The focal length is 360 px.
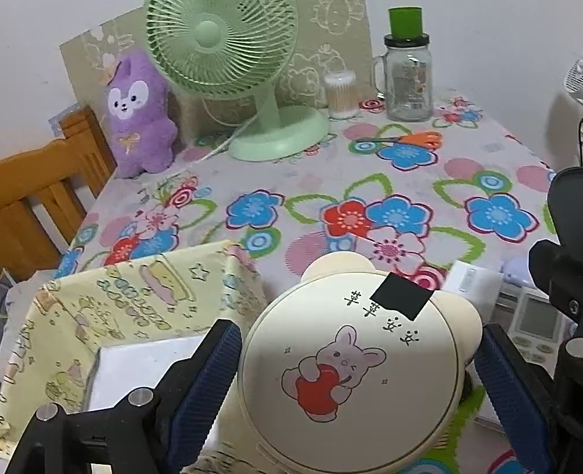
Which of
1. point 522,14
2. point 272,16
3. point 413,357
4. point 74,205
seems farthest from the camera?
point 74,205

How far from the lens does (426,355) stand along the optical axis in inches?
3.91

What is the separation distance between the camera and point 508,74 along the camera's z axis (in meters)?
0.608

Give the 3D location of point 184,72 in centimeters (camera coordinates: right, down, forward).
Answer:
(-14.9, -21.4, 42.8)

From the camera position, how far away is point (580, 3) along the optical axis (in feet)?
1.558

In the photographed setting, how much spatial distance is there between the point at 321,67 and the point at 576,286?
62.6 centimetres

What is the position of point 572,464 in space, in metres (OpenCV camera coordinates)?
(0.052, 0.046, 0.043)

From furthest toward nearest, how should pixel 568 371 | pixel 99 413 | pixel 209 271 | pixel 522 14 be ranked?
pixel 522 14, pixel 209 271, pixel 99 413, pixel 568 371

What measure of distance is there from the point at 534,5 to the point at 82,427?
0.875 metres

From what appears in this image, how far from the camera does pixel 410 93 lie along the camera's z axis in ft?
1.651

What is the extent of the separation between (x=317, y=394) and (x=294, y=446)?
1.8 centimetres

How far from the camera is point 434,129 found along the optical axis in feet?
1.663

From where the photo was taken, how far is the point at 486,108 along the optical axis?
0.662 metres

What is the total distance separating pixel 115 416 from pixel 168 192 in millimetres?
501

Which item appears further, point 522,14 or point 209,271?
point 522,14

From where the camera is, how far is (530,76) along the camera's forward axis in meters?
0.607

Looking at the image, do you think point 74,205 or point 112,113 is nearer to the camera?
point 112,113

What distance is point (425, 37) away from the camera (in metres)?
0.454

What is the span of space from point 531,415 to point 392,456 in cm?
4.1

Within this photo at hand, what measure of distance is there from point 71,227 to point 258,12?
26.62 inches

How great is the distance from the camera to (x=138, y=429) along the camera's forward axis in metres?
0.069

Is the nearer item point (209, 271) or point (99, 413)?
point (99, 413)

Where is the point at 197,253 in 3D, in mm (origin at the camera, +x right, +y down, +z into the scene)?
(-67, 12, 249)
